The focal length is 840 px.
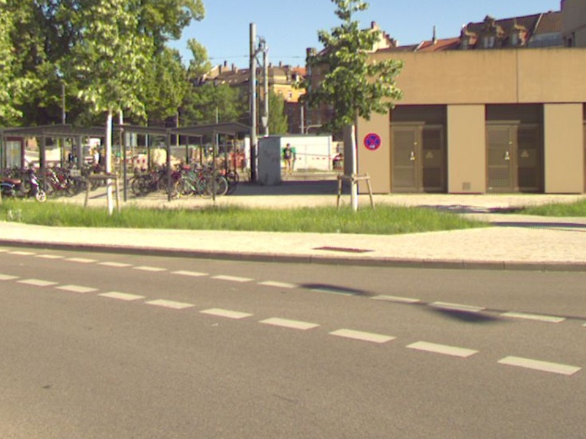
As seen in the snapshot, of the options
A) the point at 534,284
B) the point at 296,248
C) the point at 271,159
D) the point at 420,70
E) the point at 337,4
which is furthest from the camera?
the point at 271,159

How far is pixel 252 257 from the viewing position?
12.0 metres

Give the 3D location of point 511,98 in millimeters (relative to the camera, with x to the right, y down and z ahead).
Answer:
(6901, -3808, 27530)

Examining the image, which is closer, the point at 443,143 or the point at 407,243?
the point at 407,243

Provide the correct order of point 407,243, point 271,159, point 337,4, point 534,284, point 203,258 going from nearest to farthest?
1. point 534,284
2. point 203,258
3. point 407,243
4. point 337,4
5. point 271,159

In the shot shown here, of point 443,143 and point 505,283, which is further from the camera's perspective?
point 443,143

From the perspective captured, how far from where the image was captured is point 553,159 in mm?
27670

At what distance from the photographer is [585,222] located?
748 inches

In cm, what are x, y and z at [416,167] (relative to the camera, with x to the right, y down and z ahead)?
(395, -170, 2802)

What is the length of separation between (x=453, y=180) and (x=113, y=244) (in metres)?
16.6

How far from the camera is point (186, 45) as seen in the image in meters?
73.3

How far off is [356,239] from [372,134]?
42.7 feet

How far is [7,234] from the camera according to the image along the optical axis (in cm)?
1521

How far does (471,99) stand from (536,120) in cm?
224

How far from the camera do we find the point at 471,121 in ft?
90.7

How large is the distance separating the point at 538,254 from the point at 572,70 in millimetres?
16763

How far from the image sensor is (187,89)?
75255mm

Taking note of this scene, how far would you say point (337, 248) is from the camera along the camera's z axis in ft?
43.4

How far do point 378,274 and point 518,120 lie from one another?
1832cm

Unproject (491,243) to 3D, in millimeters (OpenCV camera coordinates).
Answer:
(3203, 355, 14346)

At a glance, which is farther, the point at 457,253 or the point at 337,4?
the point at 337,4

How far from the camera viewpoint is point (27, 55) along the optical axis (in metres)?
71.1

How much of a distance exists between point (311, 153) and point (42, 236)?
44.7 metres
